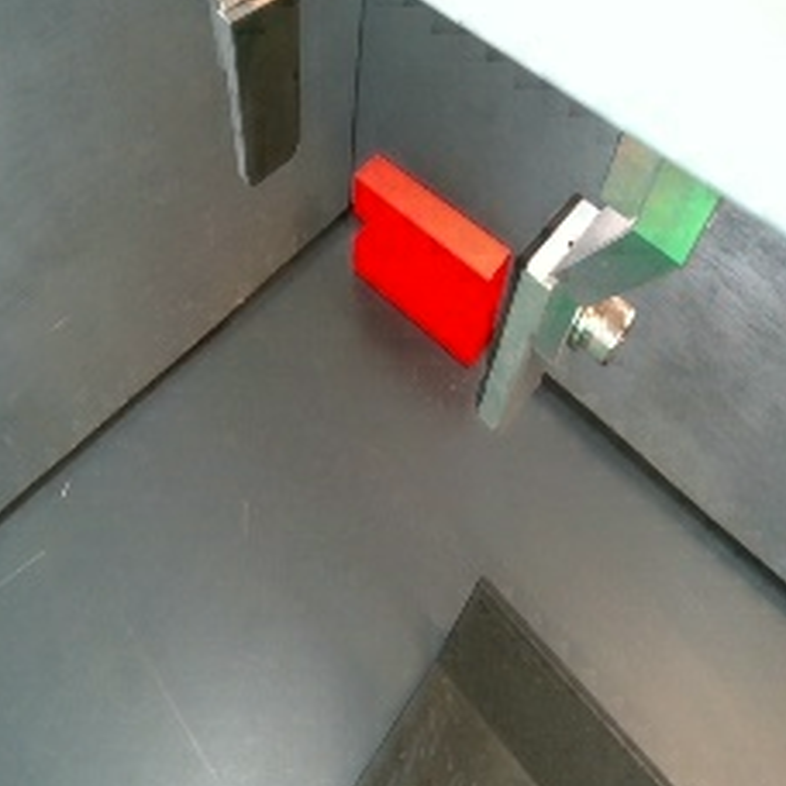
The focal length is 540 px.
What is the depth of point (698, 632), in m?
0.27
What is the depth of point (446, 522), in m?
0.30
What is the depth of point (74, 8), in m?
0.30
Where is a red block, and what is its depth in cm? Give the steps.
Position in the image: (432, 263)
Opposite edges: (390, 297), (459, 215)
Size in pixels = sqrt((459 - 390)**2 + (297 - 215)**2) = 107 px
Physical size ~ 6.6 cm
Distance from the camera = focal length * physical size / size in pixels = 540 * 6.6 / 107 = 33.3 cm
